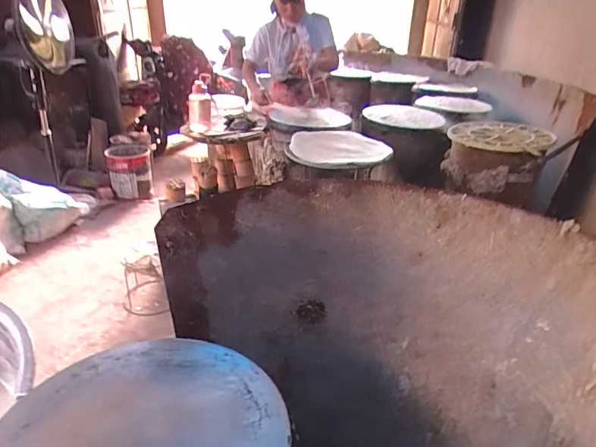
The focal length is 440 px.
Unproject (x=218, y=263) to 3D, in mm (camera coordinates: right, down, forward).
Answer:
(-173, 86, 957)

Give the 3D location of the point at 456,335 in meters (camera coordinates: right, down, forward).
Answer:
(0.353, 0.248, 0.980)

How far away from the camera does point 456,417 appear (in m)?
1.060

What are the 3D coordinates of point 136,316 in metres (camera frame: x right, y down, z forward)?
(-0.761, 0.437, 2.075)

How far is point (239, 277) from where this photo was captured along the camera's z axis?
99.3 centimetres

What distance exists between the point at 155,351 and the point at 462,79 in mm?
2468

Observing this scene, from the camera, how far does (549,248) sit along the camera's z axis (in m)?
0.758

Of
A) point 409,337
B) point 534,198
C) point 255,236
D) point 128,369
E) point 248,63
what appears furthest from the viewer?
point 248,63

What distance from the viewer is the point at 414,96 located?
2.180 metres

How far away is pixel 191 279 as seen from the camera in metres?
0.942

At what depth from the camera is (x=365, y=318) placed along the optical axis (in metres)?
1.106

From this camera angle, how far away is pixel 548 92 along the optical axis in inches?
77.48

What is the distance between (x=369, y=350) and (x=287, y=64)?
59.75 inches

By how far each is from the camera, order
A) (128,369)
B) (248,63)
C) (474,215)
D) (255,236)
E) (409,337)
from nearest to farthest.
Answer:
(128,369), (474,215), (255,236), (409,337), (248,63)

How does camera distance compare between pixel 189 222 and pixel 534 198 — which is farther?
pixel 534 198

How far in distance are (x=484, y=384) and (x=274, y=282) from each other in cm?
51.8

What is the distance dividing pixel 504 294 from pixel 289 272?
45.3 cm

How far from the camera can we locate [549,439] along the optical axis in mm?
864

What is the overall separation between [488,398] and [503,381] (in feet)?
0.251

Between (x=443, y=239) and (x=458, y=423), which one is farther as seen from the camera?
(x=458, y=423)

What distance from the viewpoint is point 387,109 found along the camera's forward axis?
6.550 ft

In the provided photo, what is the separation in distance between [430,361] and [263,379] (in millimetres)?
556

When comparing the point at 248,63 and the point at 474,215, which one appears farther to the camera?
the point at 248,63
